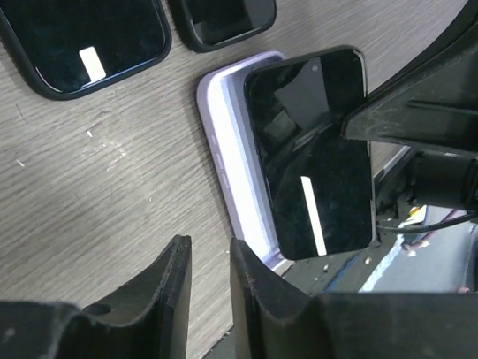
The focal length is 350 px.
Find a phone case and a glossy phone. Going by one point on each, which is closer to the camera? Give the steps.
Phone case: pixel (42, 89), depth ≈ 14.6 cm
Glossy phone: pixel (299, 98), depth ≈ 20.7 cm
Compare the depths: 14.6 < 20.7
Closer: phone case
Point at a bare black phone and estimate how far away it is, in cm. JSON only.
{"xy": [213, 19], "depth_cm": 19.5}
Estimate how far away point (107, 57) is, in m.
0.16
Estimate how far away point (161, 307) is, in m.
0.07
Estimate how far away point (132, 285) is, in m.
0.09
